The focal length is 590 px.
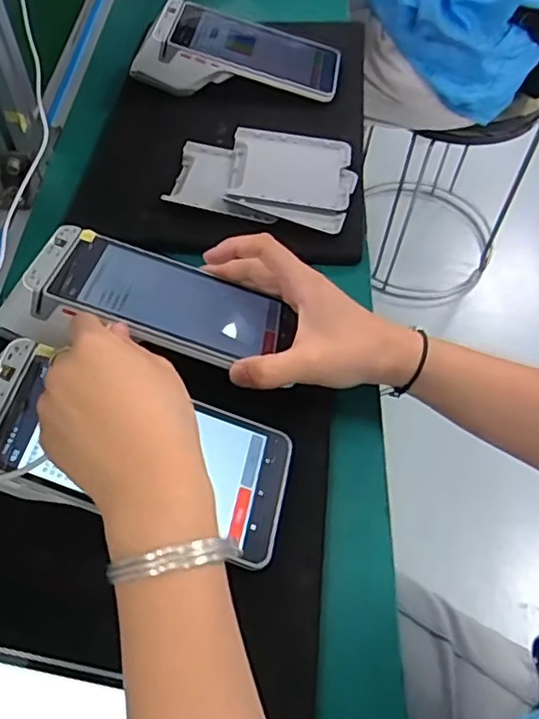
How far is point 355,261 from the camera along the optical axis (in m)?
0.47

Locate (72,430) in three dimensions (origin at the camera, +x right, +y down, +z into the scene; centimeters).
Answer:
(-9.3, 3.3, 27.2)

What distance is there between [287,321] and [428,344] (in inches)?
3.63

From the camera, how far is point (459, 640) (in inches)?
20.47

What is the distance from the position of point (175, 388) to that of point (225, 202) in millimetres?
234

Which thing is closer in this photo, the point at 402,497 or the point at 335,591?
the point at 335,591

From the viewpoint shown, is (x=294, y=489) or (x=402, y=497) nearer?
(x=294, y=489)

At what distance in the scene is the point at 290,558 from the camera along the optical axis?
35.6 cm

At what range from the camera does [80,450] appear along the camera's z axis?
0.896 feet

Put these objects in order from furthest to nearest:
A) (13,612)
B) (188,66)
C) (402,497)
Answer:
(402,497) → (188,66) → (13,612)

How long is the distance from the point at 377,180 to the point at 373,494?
1.26m

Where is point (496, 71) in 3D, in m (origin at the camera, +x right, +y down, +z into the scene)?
(0.321, -0.414, 0.853)

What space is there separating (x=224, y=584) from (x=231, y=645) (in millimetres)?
22

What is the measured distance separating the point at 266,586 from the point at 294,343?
0.14 metres

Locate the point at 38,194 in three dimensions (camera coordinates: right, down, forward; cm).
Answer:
(-21.7, -15.5, 51.3)

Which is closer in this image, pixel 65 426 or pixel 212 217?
pixel 65 426

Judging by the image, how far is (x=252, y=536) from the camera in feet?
1.15

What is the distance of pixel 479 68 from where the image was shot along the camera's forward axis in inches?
33.37

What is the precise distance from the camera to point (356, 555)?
0.38 meters

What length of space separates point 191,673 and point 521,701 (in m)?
0.36

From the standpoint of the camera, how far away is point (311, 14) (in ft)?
2.40

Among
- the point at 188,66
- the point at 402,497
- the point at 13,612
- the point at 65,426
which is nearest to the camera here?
the point at 65,426

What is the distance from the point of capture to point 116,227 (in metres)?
0.50
